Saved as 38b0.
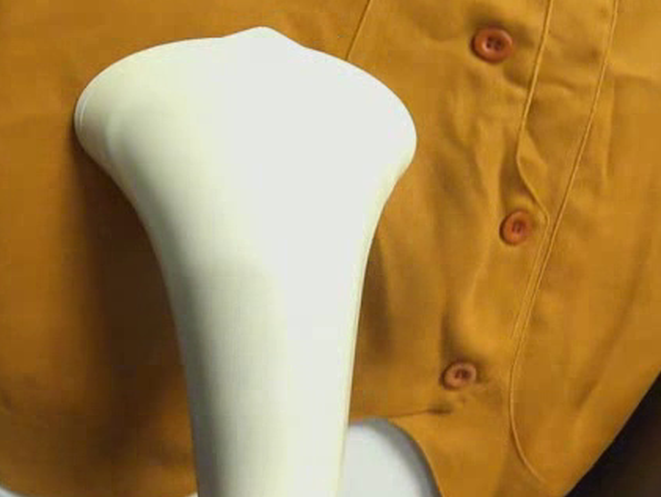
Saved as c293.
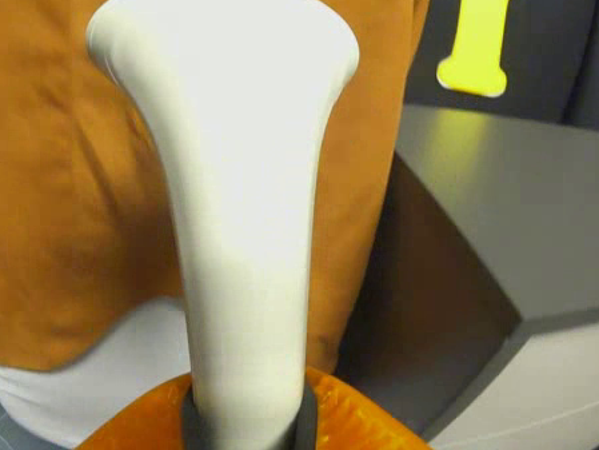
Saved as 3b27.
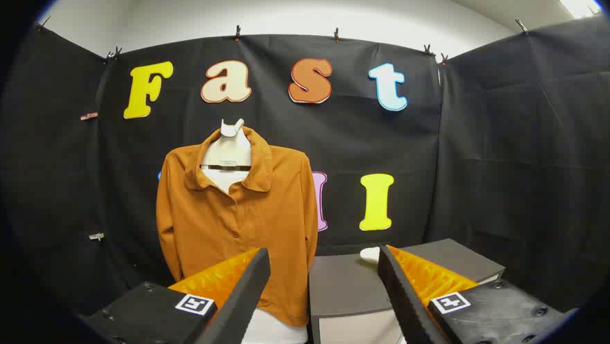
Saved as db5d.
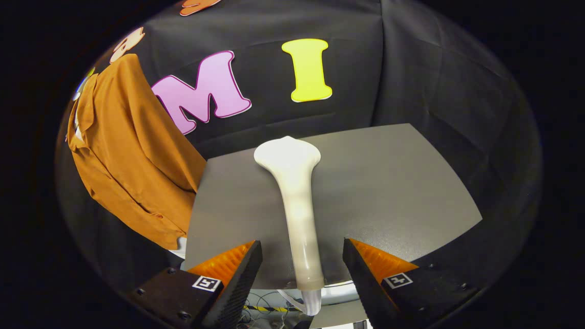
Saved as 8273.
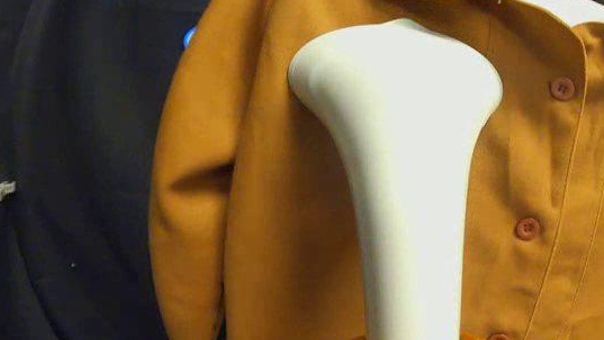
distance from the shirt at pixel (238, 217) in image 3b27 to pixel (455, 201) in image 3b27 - 967 mm
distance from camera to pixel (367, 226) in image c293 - 296 mm
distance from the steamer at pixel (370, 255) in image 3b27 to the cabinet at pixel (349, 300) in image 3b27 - 204 mm
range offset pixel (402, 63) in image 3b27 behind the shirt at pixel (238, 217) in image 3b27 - 419 mm
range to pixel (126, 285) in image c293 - 292 mm
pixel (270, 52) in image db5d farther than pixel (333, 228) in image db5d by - 233 mm
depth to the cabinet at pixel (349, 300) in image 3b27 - 425 mm
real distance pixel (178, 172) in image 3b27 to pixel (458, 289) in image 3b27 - 604 mm
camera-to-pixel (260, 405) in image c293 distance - 110 mm
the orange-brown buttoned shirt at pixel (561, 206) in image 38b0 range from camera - 199 mm
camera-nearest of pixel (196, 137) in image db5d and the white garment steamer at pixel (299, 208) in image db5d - The white garment steamer at pixel (299, 208) in image db5d
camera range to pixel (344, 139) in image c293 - 269 mm
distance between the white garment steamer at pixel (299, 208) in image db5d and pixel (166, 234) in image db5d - 424 mm
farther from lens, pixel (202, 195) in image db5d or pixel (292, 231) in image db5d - Pixel (202, 195) in image db5d
